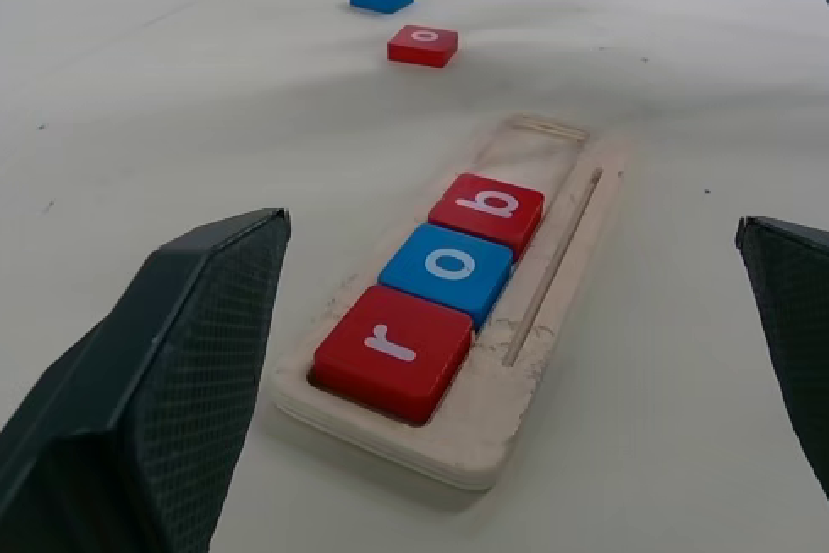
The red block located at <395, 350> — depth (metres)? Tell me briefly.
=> 0.148 meters, roughly.
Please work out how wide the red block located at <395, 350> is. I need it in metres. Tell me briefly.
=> It's about 0.029 meters across.
